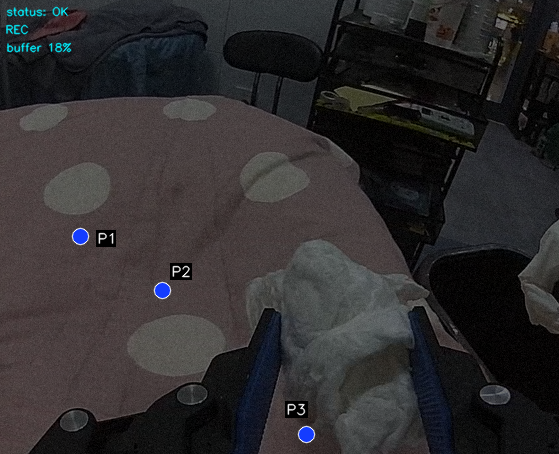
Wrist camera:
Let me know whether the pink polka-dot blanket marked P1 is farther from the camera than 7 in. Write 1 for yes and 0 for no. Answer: 1
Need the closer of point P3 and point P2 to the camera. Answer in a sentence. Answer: In the comparison between point P3 and point P2, the closer to the camera is point P3.
